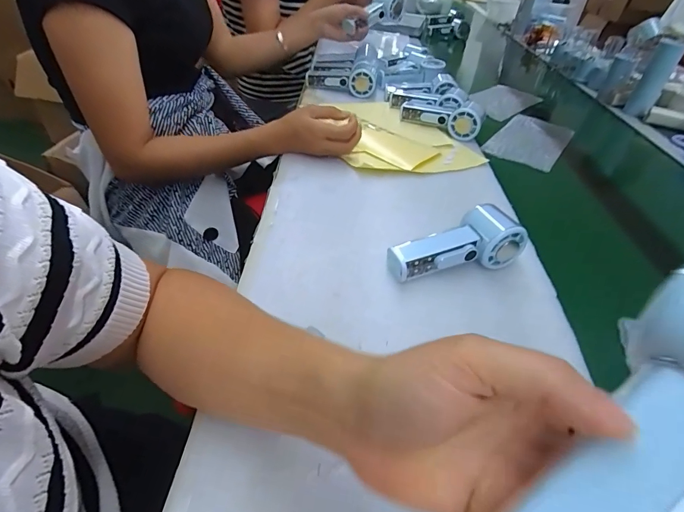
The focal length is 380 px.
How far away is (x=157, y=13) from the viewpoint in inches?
19.72

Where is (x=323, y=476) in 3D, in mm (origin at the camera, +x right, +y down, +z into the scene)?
(-12, 150, 261)

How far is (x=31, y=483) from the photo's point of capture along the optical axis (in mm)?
178

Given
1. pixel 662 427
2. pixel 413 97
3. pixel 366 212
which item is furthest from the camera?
pixel 413 97

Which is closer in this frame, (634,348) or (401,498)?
(634,348)

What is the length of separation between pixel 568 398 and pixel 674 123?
1.11 meters

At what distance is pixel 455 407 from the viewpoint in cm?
14.5

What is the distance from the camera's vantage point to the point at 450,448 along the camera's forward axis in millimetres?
169

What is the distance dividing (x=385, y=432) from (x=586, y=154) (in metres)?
1.30

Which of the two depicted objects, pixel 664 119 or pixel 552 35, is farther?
pixel 552 35

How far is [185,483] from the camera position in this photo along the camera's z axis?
25.5cm

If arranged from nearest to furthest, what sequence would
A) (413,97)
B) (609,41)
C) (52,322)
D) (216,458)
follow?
(52,322), (216,458), (413,97), (609,41)

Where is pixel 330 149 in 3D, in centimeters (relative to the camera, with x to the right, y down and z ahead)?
(-1.8, -16.5, 59.5)

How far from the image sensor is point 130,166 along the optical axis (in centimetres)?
58.5

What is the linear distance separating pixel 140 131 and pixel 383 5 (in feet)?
2.15

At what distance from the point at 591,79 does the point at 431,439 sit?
135.6 cm

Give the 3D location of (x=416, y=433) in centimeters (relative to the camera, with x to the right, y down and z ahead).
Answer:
(3.0, 7.1, 15.3)

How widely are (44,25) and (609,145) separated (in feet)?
4.07

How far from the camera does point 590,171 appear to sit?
3.783 ft

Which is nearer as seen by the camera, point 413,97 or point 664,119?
point 413,97

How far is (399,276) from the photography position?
16.42 inches

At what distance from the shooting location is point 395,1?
888 mm

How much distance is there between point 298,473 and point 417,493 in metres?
0.12
